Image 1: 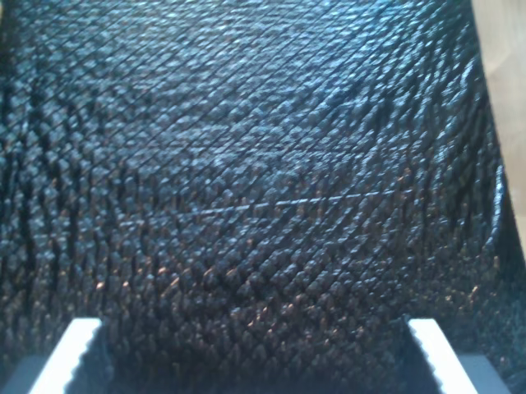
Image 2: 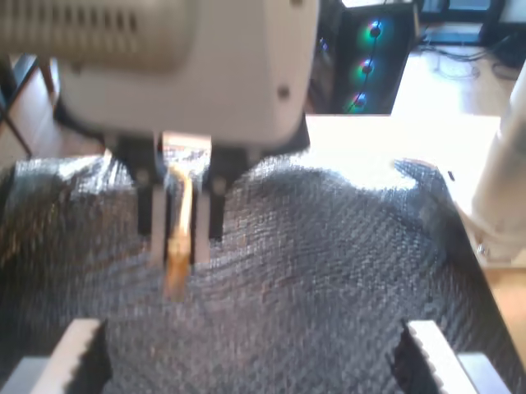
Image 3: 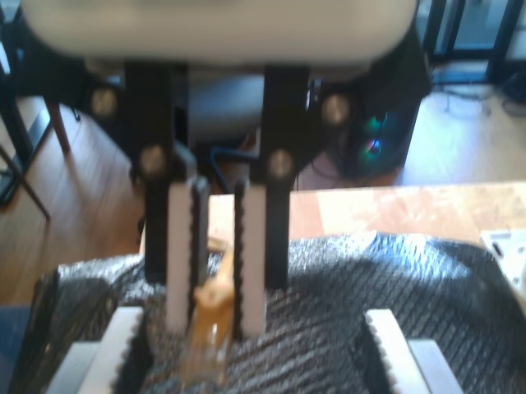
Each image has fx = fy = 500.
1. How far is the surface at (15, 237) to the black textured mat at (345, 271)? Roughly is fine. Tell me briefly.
About 1397 millimeters, straight-line.
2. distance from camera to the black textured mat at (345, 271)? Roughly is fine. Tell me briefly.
About 508 millimeters from the camera.
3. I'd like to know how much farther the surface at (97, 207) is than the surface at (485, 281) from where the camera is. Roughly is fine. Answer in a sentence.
It's 1186 millimeters farther away.
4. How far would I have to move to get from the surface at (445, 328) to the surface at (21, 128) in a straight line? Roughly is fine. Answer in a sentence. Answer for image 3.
That's roughly 1789 millimeters.
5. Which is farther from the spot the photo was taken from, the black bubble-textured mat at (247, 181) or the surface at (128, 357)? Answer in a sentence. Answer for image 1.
My answer is the black bubble-textured mat at (247, 181).
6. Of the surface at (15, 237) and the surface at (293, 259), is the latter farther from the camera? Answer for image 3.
No
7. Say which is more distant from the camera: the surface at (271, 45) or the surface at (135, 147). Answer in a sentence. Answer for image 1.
The surface at (271, 45) lies farther out.
